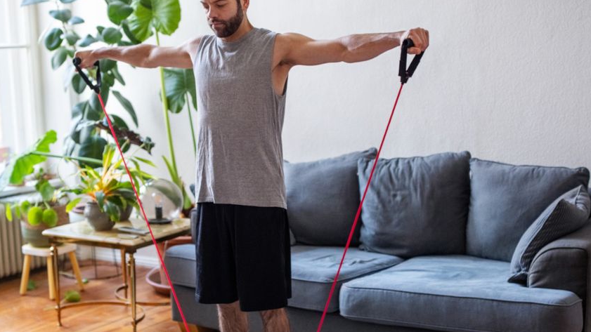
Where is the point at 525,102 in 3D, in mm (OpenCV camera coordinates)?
(1077, -295, 3956)

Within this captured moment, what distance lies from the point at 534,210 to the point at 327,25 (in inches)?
60.8

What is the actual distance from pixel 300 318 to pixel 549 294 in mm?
1060

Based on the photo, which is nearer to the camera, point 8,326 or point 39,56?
point 8,326

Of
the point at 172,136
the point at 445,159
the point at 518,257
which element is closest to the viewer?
the point at 518,257

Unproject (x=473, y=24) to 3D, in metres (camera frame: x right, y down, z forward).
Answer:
(0.85, -0.68, 4.03)

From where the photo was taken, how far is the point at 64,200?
198 inches

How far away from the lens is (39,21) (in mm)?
5347

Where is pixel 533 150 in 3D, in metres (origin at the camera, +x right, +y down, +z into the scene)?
(1.12, -0.07, 3.97)

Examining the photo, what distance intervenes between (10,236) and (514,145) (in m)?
2.99

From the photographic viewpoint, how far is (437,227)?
3.84 m

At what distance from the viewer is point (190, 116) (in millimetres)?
4781

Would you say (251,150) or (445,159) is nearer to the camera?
(251,150)

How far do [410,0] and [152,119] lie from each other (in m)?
1.85

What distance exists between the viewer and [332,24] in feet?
14.6

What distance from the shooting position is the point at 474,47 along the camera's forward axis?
13.3 ft

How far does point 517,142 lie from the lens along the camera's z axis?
400 cm

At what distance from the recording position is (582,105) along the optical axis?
3.83 metres

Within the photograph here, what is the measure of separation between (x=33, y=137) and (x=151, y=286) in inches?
54.1

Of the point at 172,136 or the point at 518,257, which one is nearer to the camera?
the point at 518,257

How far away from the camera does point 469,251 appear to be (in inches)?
150

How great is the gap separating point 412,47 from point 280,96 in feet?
1.78

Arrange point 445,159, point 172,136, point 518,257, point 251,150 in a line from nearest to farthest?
point 251,150
point 518,257
point 445,159
point 172,136
